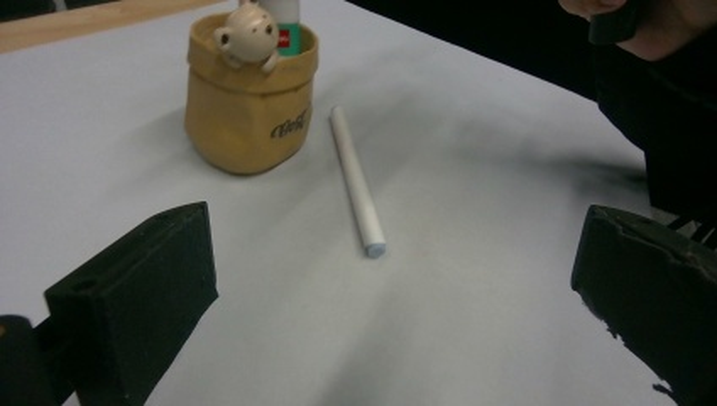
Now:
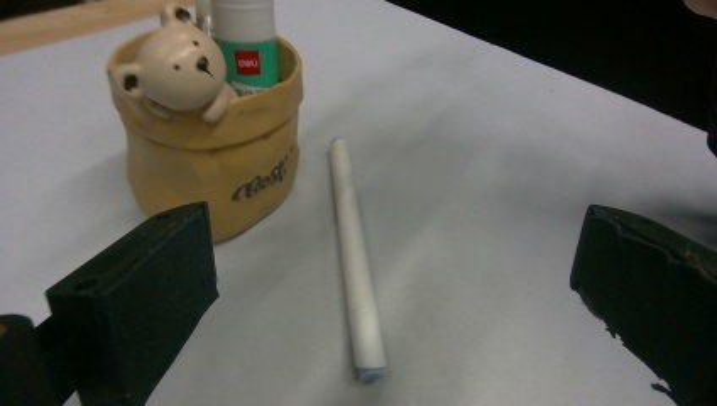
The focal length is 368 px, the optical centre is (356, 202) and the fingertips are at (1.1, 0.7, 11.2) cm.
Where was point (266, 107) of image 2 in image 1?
[298, 67]
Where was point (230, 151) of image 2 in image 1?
[274, 97]
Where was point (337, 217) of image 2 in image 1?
[341, 159]
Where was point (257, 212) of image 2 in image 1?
[283, 152]
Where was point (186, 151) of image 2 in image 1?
[246, 94]
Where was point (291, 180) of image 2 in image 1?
[305, 132]
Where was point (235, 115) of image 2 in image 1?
[280, 70]
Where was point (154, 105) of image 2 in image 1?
[231, 58]
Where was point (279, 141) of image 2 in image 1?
[303, 95]
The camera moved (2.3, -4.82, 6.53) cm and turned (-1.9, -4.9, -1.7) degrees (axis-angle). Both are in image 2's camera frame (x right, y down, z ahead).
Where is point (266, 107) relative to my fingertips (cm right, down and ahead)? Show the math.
Match in image 1: (298, 67)
Lens distortion: small
Corrected for the turn = (298, 67) rotated by (1.9, 4.9, 1.7) degrees = (334, 53)
Disparity in x = 334 − 266 = 68 px
Pixels from centre = 334 − 356 = -22 px
Depth = (focal length × move right − pixels from centre × move ahead) ÷ disparity = (368 × 2.3 − (-22) × 6.53) ÷ 68 = (846.4 − (-143.66)) ÷ 68 = 990.06 ÷ 68 = 14.6 cm
Right of the camera = (x − centre x) × depth ÷ focal length = (266 − 356) × 14.6 ÷ 368 = -3.6 cm
Down from the camera = (y − centre y) × depth ÷ focal length = (107 − 202) × 14.6 ÷ 368 = -3.8 cm
Offset = (right, down, depth) − fingertips = (-3.6, -3.8, 14.6) − (1.1, 0.7, 11.2) = (-4.7, -4.5, 3.4) cm
Between the fingers? no
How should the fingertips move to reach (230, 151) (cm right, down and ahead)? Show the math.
Match in image 1: (274, 97)
Lens distortion: small
Corrected for the turn = (274, 97) rotated by (1.9, 4.9, 1.7) degrees = (309, 83)
Disparity in x = 309 − 230 = 79 px
Pixels from centre = 309 − 356 = -47 px
Depth = (focal length × move right − pixels from centre × move ahead) ÷ disparity = (368 × 2.3 − (-47) × 6.53) ÷ 79 = (846.4 − (-306.91)) ÷ 79 = 1153.31 ÷ 79 = 14.6 cm
Right of the camera = (x − centre x) × depth ÷ focal length = (230 − 356) × 14.6 ÷ 368 = -5.0 cm
Down from the camera = (y − centre y) × depth ÷ focal length = (151 − 202) × 14.6 ÷ 368 = -2.0 cm
Offset = (right, down, depth) − fingertips = (-5.0, -2.0, 14.6) − (1.1, 0.7, 11.2) = (-6.1, -2.7, 3.4) cm
Between the fingers? no
